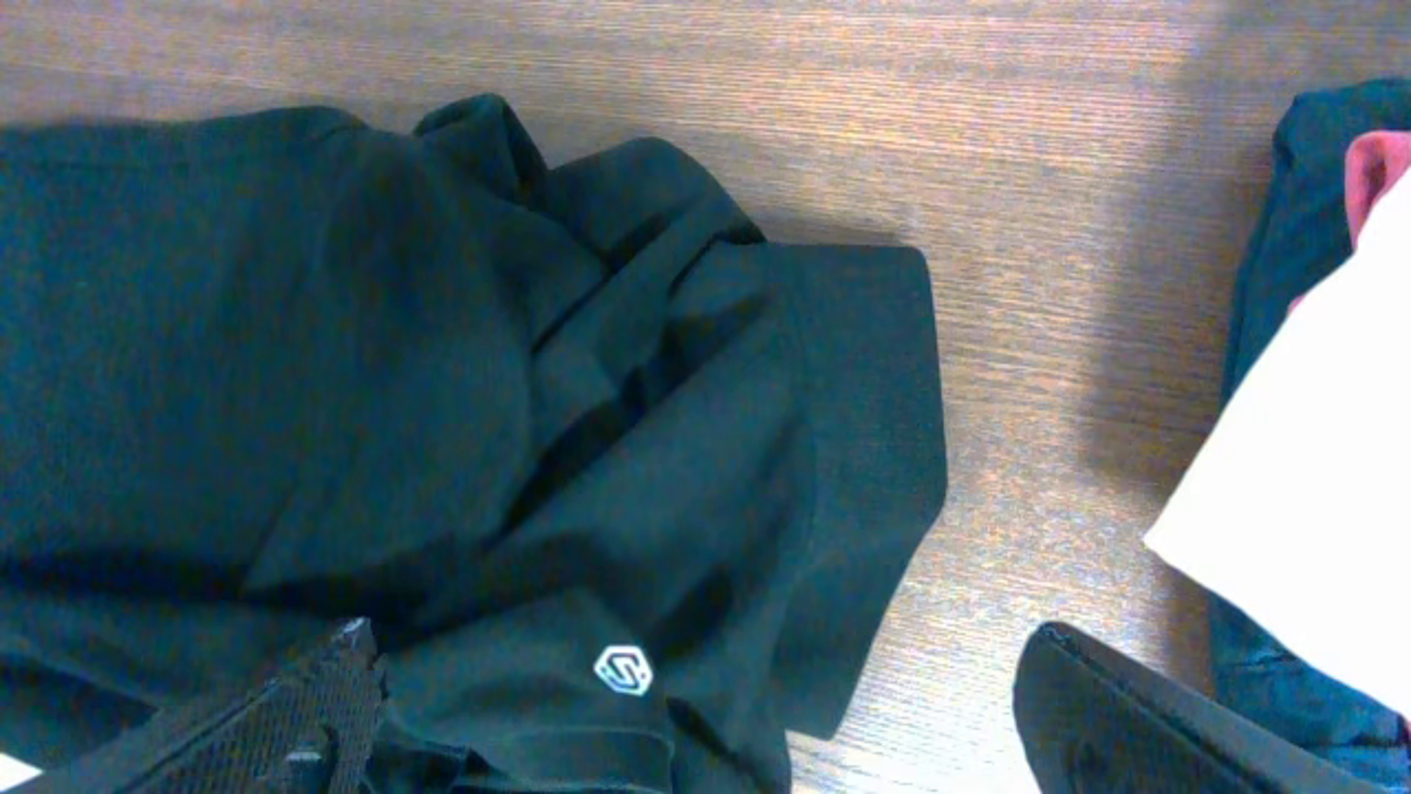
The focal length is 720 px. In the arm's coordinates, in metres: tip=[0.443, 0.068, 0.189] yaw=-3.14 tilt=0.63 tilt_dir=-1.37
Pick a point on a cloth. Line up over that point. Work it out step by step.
Cloth: at (1282, 532)
Going straight down, the gripper lands at: (765, 577)
Gap right in the image ≈ 0.153 m
Gap up in the image ≈ 0.018 m
Image right, in the arm's axes = (cos(yaw), sin(yaw)) = (cos(-3.14), sin(-3.14)) = (-1.000, -0.002)
Image up, in the arm's axes = (-sin(yaw), cos(yaw)) = (0.002, -1.000)
Move = gap right × image right + gap up × image up = 0.153 × (-1.000, -0.002) + 0.018 × (0.002, -1.000) = (-0.153, -0.018) m
Goal = tip + move = (0.443, 0.068) + (-0.153, -0.018) = (0.290, 0.050) m
Distance to move = √((-0.153)² + (-0.018)²) = 0.154 m
Lined up already (within 0.02 m)? 0.154 ≥ 0.02, so no
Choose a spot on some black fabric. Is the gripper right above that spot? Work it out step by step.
Black fabric: at (437, 387)
Going straight down, the gripper lands at: (765, 577)
Gap right in the image ≈ -0.131 m
Gap up in the image ≈ 0.072 m
Image right, in the arm's axes = (cos(yaw), sin(yaw)) = (cos(-3.14), sin(-3.14)) = (-1.000, -0.002)
Image up, in the arm's axes = (-sin(yaw), cos(yaw)) = (0.002, -1.000)
Move = gap right × image right + gap up × image up = -0.131 × (-1.000, -0.002) + 0.072 × (0.002, -1.000) = (0.131, -0.072) m
Goal = tip + move = (0.443, 0.068) + (0.131, -0.072) = (0.574, -0.004) m
Distance to move = √(0.131² + (-0.072)²) = 0.149 m
Lined up (within 0.02 m)? 0.149 ≥ 0.02, so no
